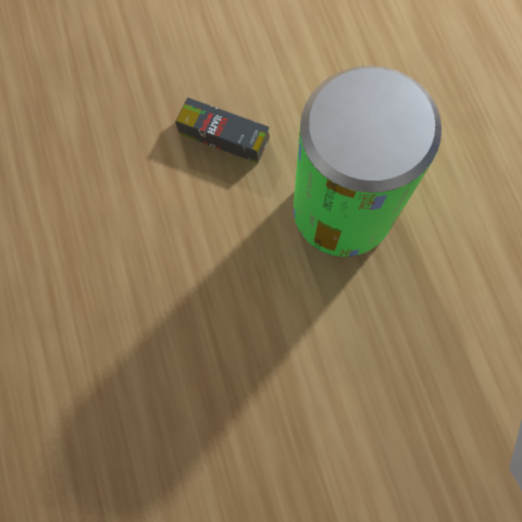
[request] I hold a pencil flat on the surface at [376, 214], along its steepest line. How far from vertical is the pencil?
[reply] 0°
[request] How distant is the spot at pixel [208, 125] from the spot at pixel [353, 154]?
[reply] 149 mm
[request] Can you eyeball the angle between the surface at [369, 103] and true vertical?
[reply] 90°
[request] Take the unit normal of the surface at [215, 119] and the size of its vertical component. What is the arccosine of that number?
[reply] 0°
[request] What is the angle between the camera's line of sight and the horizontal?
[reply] 75°
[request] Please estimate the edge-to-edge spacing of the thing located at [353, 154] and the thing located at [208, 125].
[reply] 34 mm
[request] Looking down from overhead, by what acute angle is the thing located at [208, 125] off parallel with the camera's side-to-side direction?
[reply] 23°
